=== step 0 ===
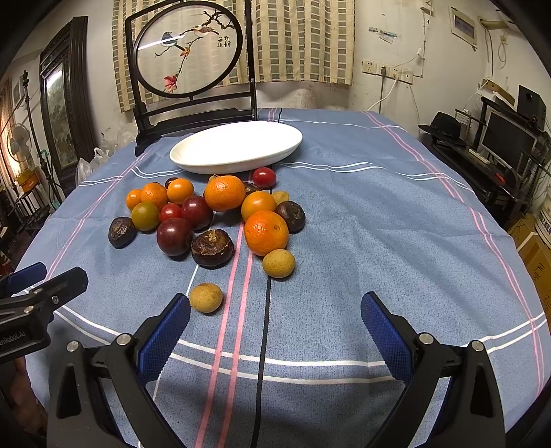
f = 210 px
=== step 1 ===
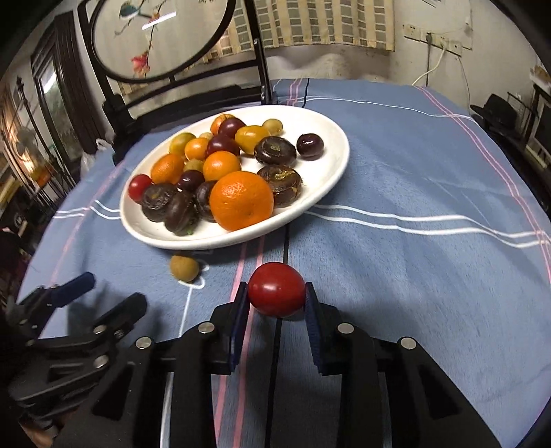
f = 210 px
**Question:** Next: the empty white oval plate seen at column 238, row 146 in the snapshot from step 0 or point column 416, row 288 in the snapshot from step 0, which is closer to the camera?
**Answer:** Point column 416, row 288 in the snapshot from step 0 is nearer the lens.

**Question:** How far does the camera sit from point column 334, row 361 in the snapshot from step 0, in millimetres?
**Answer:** Looks like 124 millimeters.

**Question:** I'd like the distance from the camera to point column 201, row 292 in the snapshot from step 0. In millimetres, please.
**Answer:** I'd estimate 152 millimeters.

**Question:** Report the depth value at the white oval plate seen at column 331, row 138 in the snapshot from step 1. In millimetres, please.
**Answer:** The camera is 205 millimeters from the white oval plate seen at column 331, row 138 in the snapshot from step 1.

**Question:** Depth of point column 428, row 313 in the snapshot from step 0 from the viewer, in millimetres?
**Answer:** That's 137 millimeters.

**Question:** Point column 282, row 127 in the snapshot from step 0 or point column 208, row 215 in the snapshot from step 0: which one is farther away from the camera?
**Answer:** Point column 282, row 127 in the snapshot from step 0 is the farther one.

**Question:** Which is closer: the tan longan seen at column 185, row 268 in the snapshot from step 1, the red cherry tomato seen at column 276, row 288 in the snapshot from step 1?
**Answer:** The red cherry tomato.

